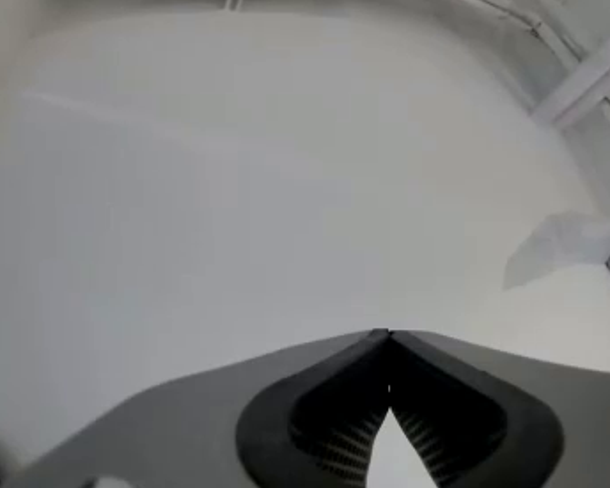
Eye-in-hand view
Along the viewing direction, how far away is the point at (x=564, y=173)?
~89.9 centimeters.
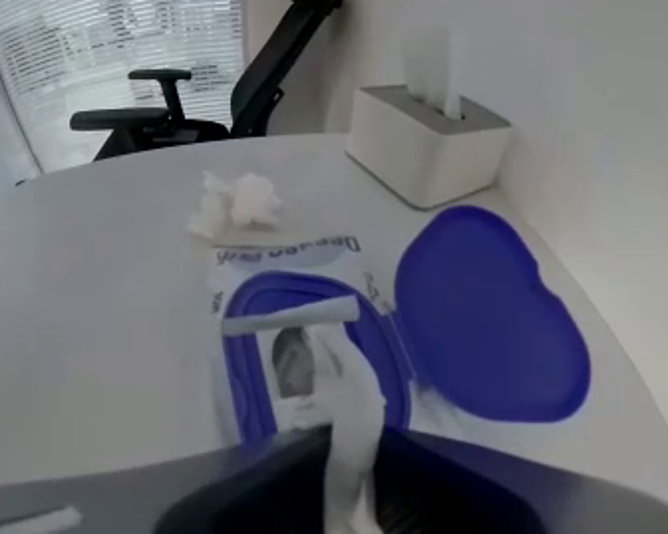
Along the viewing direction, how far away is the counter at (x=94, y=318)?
~16.5 centimeters.
